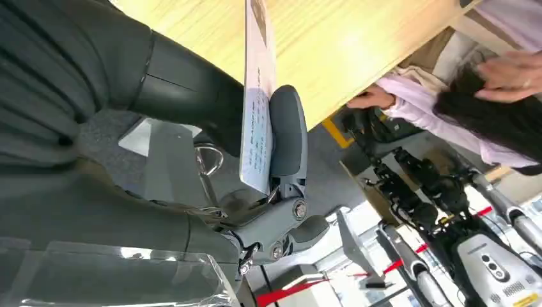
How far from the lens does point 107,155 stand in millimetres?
1373

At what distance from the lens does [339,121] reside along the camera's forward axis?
6.785 feet

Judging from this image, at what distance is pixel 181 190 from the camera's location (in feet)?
3.636

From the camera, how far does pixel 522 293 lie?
1232mm

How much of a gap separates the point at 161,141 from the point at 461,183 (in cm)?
166.7

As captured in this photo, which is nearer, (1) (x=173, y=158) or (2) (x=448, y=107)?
(2) (x=448, y=107)

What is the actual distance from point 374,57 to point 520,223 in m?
1.491

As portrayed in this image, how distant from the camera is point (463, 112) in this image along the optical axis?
74.0cm

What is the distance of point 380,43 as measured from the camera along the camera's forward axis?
490mm

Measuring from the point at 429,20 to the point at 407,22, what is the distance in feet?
0.183

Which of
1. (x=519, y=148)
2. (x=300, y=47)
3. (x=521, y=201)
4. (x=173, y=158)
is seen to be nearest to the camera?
(x=300, y=47)

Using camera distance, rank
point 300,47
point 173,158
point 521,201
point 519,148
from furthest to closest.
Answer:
point 521,201
point 173,158
point 519,148
point 300,47

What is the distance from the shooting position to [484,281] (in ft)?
4.283

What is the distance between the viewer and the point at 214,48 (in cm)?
36.4

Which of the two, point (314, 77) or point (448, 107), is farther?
point (448, 107)

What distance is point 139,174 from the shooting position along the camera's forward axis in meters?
1.568

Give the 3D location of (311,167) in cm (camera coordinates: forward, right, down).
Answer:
(240.7, 34.8, 10.8)

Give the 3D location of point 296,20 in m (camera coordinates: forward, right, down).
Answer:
(0.385, 0.035, -0.188)

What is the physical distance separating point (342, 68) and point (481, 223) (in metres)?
1.478

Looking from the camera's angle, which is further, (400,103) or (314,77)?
(400,103)

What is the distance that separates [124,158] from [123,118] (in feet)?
0.873

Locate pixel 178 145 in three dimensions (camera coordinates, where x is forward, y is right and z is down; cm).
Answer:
(127.6, -43.1, -4.6)

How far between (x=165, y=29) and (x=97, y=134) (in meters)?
1.159
